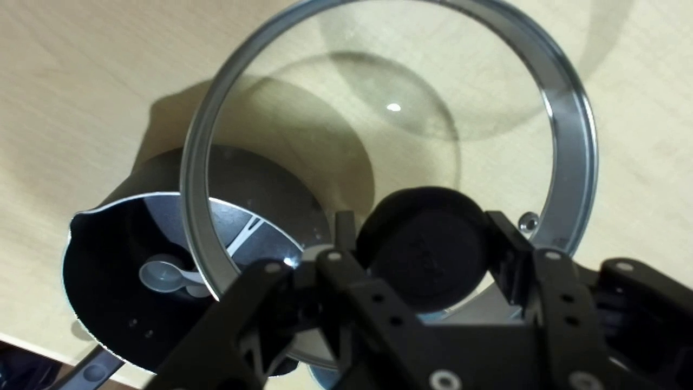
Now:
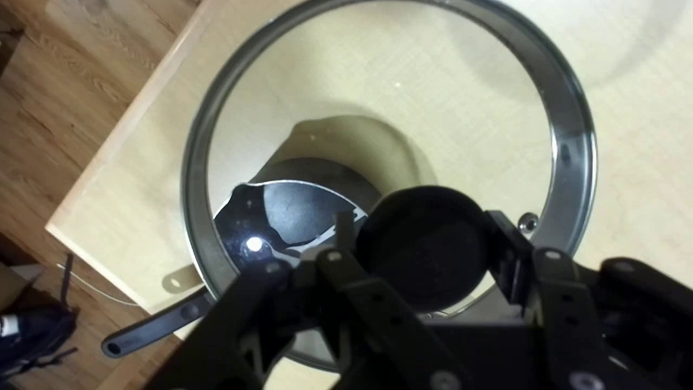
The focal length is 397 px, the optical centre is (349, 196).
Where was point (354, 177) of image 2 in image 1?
[250, 160]
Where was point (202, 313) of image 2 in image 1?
[110, 370]
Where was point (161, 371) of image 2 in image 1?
on the gripper
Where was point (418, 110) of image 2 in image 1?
[308, 48]
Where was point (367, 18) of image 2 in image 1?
out of view
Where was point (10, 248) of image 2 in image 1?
out of view
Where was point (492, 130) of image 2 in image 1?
[415, 53]
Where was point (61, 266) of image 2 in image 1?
hidden
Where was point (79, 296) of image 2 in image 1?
hidden
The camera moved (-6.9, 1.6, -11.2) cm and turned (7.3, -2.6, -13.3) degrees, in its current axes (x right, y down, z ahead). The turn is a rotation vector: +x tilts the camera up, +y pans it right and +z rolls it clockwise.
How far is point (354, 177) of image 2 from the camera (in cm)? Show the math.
In image 1: (250, 160)
Lens distortion: small
With the camera's turn undone = (250, 160) rotated by (-7.3, 2.6, 13.3) degrees = (274, 191)
Shift in x = 274 - 354 = -80 px
Pixels from centre = 274 - 349 = -75 px
Depth = (focal length × move right - pixels from centre × move ahead) / shift = (397 × (-6.9) - (-75) × (-11.2)) / (-80) = (-2739.3 - 840) / (-80) = -3579.3 / (-80) = 44.7 cm
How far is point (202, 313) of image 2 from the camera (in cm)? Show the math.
In image 1: (110, 370)
Lens distortion: small
With the camera's turn undone = (110, 370) rotated by (-7.3, 2.6, 13.3) degrees = (81, 366)
Shift in x = 81 - 202 = -121 px
Pixels from centre = 81 - 349 = -268 px
Depth = (focal length × move right - pixels from centre × move ahead) / shift = (397 × (-6.9) - (-268) × (-11.2)) / (-121) = (-2739.3 - 3001.6) / (-121) = -5740.9 / (-121) = 47.4 cm
